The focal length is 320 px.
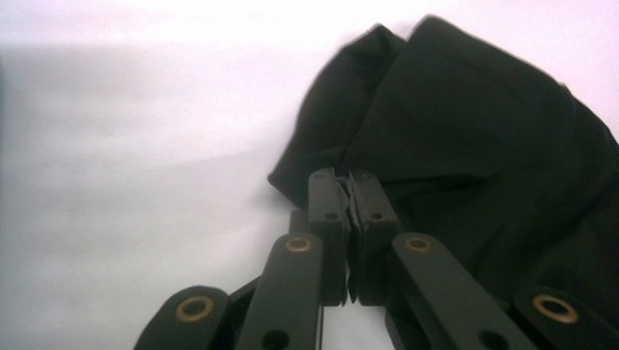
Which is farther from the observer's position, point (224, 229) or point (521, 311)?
point (224, 229)

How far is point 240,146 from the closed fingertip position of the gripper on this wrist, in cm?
4.8

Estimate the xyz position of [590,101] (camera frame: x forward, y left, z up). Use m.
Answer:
(0.230, -0.205, 0.054)

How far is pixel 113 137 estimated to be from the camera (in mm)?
119

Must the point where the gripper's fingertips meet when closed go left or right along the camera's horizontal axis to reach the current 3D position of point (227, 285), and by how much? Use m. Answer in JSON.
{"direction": "left", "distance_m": 0.039}

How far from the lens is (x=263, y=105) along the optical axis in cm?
14.4

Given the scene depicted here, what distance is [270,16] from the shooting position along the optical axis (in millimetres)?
163

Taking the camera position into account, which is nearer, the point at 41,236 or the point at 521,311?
the point at 521,311

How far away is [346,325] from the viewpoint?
122 mm

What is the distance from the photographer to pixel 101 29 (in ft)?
0.433

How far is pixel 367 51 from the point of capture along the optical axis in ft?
0.566

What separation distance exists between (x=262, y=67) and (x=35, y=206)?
0.337 feet

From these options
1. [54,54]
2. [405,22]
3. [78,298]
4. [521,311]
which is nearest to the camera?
[521,311]

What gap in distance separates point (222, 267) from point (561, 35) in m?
0.304

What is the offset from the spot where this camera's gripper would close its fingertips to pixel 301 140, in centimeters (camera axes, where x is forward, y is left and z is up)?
(2.0, 1.3, 2.2)

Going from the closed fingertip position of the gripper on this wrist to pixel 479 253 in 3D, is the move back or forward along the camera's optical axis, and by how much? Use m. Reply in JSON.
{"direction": "forward", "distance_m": 0.033}

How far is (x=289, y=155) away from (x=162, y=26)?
83 mm

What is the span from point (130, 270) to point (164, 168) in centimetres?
3.8

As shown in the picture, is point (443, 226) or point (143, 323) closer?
point (143, 323)

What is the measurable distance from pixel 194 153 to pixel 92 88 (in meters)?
0.047

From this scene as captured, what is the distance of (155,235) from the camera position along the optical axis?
11.2 cm

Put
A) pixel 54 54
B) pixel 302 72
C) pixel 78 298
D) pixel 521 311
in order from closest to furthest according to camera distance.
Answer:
pixel 521 311, pixel 78 298, pixel 54 54, pixel 302 72

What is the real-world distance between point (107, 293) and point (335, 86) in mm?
126

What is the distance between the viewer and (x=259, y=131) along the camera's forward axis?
0.454 feet

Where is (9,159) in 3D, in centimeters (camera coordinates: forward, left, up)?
(10.6, 10.1, 0.5)

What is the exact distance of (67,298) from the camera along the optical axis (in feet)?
0.322

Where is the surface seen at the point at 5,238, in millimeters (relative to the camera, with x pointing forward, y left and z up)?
(98, 95, -20)
